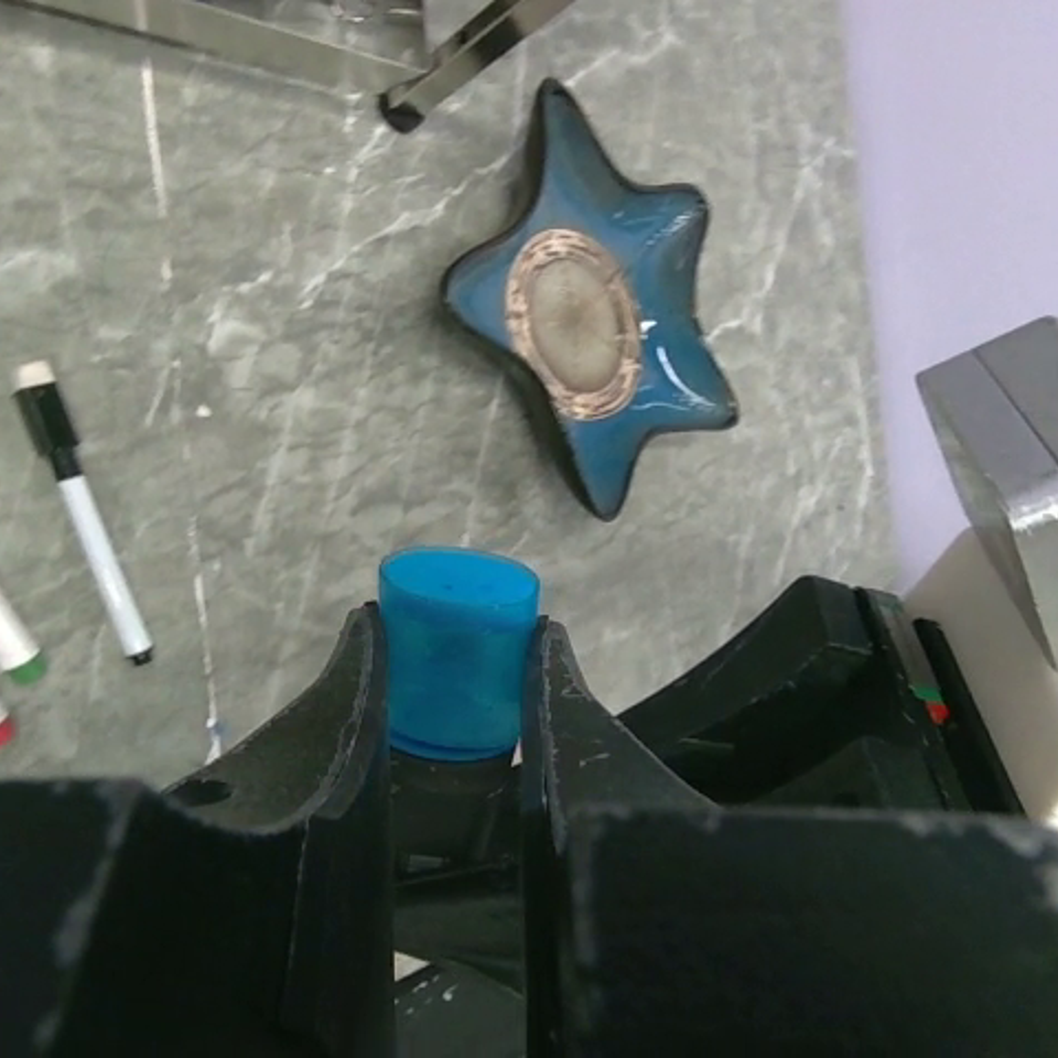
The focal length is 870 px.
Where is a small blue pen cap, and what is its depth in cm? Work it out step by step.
Pixel: (457, 607)
Endpoints: (459, 549), (459, 759)
Apparent size = 759 − 549 = 210 px
True size ≈ 3.4 cm
Distance = focal length × true size / apparent size = 870 × 3.4 / 210 = 14.1 cm
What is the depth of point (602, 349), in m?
0.488
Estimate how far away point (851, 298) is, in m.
0.711
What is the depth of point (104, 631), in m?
0.312
